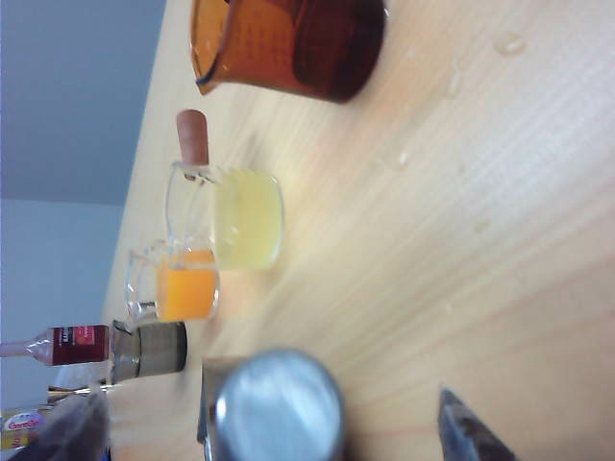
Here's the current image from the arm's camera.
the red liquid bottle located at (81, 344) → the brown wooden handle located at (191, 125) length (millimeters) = 982
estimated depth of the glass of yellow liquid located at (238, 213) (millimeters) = 237
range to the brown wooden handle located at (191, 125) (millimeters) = 273
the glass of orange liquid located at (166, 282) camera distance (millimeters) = 326
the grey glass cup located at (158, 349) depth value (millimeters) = 407
